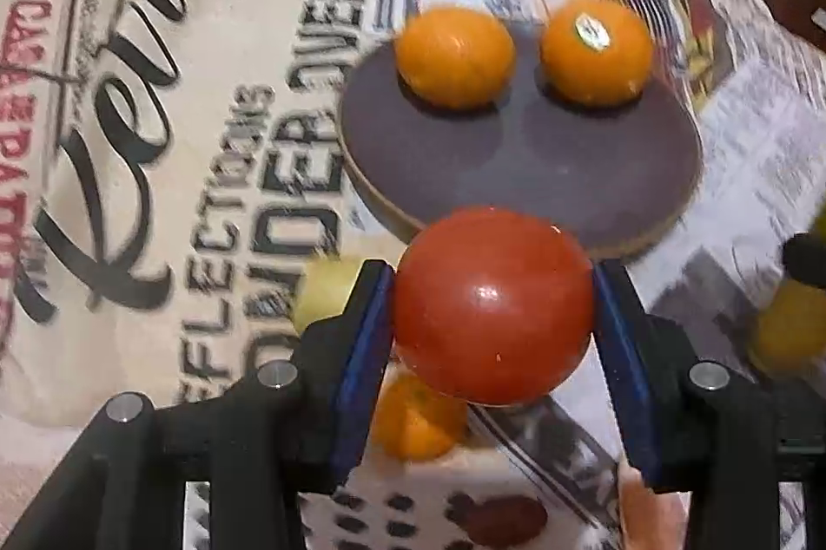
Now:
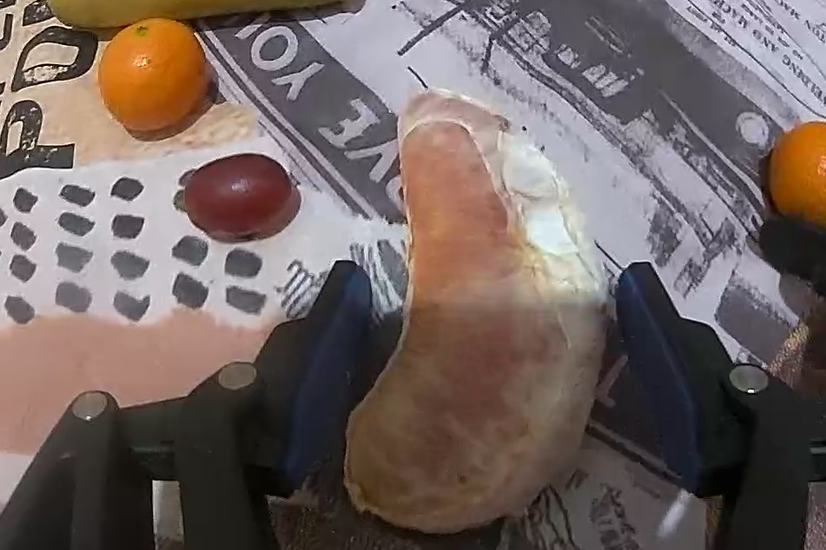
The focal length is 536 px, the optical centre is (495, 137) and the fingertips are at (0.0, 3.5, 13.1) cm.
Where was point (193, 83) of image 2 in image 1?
[455, 430]
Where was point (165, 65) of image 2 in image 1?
[436, 423]
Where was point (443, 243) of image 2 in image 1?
out of view
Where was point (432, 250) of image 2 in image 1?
out of view
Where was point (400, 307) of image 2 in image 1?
out of view
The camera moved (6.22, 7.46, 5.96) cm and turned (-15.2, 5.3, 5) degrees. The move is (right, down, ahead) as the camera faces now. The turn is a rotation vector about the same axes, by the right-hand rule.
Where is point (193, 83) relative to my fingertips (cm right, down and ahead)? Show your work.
In image 1: (455, 430)
Lens distortion: too large to triangulate
Depth ≈ 13.1 cm
Right of the camera ≈ -8.4 cm
Down from the camera ≈ -1.5 cm
Offset = (right, down, depth) - fingertips = (-8.4, -1.5, 13.1) - (0.0, 3.5, 13.1) = (-8.4, -5.0, 0.0) cm
Between the fingers? no
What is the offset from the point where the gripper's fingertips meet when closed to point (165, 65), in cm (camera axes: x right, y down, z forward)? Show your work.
In image 1: (436, 423)
Lens distortion: too large to triangulate
Depth ≈ 12.3 cm
Right of the camera ≈ -8.9 cm
Down from the camera ≈ -1.9 cm
Offset = (right, down, depth) - fingertips = (-8.9, -1.9, 12.3) - (0.0, 3.5, 13.1) = (-8.9, -5.4, -0.8) cm
Between the fingers? no
